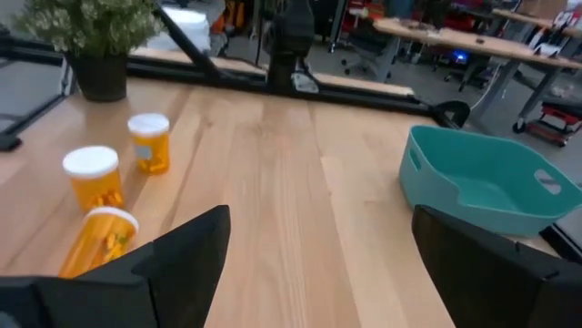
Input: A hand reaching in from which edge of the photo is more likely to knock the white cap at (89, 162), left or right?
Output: Left
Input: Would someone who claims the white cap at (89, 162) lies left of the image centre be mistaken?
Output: No
